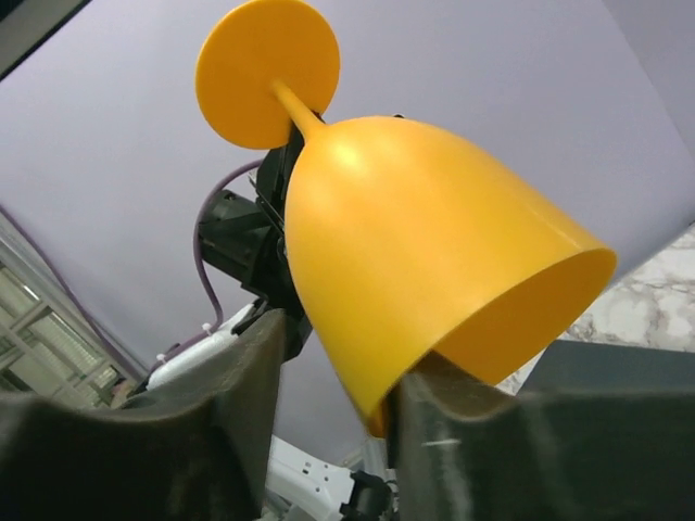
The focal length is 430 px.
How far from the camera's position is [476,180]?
0.331 ft

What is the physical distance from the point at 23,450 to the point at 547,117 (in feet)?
2.770

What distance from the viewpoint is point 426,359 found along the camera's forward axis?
9.5 centimetres

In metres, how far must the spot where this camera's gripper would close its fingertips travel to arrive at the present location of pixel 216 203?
0.259

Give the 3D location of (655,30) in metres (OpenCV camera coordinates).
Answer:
(0.481, -0.367, 0.664)

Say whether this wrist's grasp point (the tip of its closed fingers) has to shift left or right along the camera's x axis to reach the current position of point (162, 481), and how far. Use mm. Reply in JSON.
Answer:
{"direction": "left", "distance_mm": 17}

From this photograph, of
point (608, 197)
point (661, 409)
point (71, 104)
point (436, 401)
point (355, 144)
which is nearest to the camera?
point (661, 409)

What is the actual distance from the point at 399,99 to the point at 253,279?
469 millimetres

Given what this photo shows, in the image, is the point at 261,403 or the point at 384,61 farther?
the point at 384,61

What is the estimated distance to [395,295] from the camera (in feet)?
0.299

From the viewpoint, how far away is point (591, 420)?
3.2 cm

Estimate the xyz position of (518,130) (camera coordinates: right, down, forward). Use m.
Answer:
(0.294, -0.233, 0.742)

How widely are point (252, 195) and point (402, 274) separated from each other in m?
0.668

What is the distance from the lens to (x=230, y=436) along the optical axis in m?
0.071

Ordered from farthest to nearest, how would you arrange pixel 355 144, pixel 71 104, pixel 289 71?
1. pixel 71 104
2. pixel 289 71
3. pixel 355 144

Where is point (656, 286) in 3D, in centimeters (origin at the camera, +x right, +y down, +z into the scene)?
(50.9, 3.7, 70.1)

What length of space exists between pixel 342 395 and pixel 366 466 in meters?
0.140

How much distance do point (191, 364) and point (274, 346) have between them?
410 millimetres

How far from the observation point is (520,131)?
0.743 metres

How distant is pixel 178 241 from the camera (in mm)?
737

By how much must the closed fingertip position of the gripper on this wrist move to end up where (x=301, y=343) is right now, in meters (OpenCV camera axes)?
(-0.043, 0.059, 0.271)

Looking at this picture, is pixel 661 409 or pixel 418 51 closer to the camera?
pixel 661 409

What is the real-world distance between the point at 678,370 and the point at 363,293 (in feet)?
1.906

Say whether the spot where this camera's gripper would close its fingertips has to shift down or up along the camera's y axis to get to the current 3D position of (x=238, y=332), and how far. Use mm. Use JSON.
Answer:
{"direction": "down", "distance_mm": 50}

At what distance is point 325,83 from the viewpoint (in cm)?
22.0

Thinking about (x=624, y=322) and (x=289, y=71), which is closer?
(x=289, y=71)

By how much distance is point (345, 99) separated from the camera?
71.0 cm
